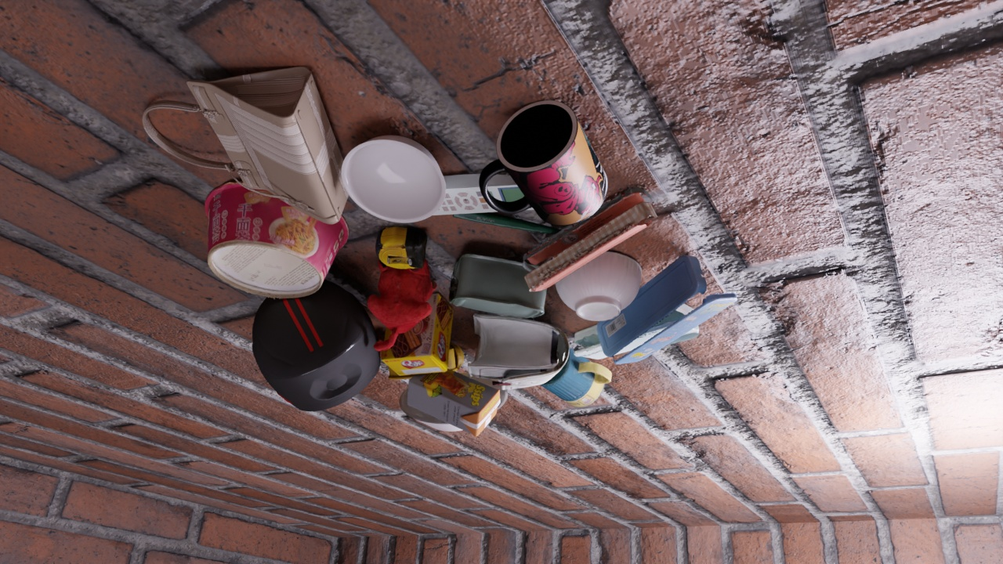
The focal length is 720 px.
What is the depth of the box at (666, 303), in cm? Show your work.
Edges: (606, 355), (703, 277)
Physical size ~ 17.1 cm
Size in pixels = sqrt((703 - 606)**2 + (355 - 277)**2) = 124 px
Distance from the camera = focal length * physical size / size in pixels = 720 * 17.1 / 124 = 99.3 cm
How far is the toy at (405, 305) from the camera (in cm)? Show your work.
Edges: (381, 263), (381, 351)
Physical size ~ 11.9 cm
Size in pixels = 351 - 263 = 88 px
Distance from the camera = focal length * physical size / size in pixels = 720 * 11.9 / 88 = 97.4 cm
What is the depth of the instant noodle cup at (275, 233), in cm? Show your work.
Edges: (205, 200), (343, 246)
Physical size ~ 18.2 cm
Size in pixels = sqrt((343 - 205)**2 + (246 - 200)**2) = 145 px
Distance from the camera = focal length * physical size / size in pixels = 720 * 18.2 / 145 = 90.4 cm
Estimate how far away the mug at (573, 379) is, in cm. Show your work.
Edges: (600, 364), (569, 404)
Physical size ~ 8.5 cm
Size in pixels = sqrt((600 - 569)**2 + (404 - 364)**2) = 51 px
Distance from the camera = focal length * physical size / size in pixels = 720 * 8.5 / 51 = 120.0 cm
